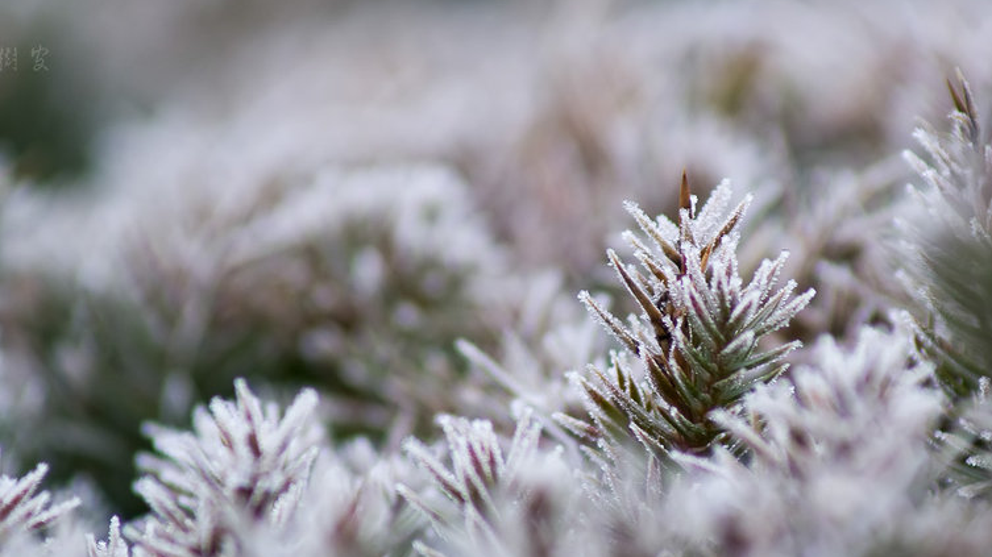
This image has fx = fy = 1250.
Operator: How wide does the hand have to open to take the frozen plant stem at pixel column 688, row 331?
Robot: 1.0 in
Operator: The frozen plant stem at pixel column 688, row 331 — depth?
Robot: 5.9 in
